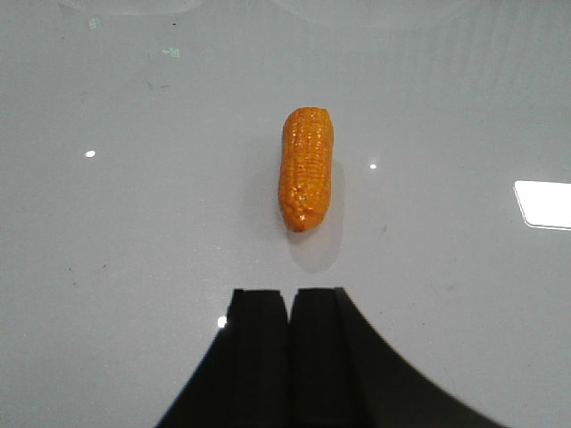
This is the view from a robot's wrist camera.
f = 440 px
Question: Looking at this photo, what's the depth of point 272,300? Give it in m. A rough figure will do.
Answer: 0.10 metres

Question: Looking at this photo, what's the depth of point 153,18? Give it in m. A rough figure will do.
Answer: 0.70 metres

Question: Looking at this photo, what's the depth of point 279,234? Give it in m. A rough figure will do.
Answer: 0.32 metres

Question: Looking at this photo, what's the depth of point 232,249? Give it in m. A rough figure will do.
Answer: 0.31 metres

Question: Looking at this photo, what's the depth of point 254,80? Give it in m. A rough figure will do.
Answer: 0.52 metres

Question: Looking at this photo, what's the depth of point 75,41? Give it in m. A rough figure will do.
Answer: 0.63 metres

